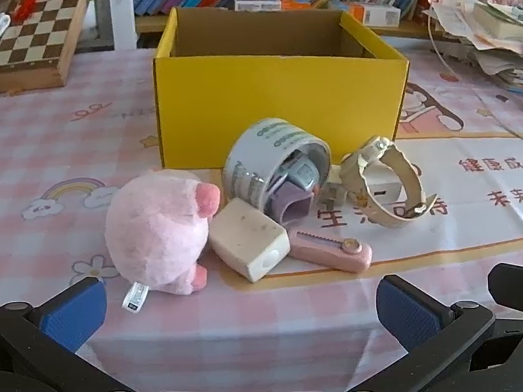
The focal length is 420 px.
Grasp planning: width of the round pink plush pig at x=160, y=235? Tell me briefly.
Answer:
Roughly 6.8 cm.
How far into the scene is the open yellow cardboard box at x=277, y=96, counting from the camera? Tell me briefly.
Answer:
It's 36.5 cm away.
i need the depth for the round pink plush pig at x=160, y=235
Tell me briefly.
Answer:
Roughly 25.0 cm.
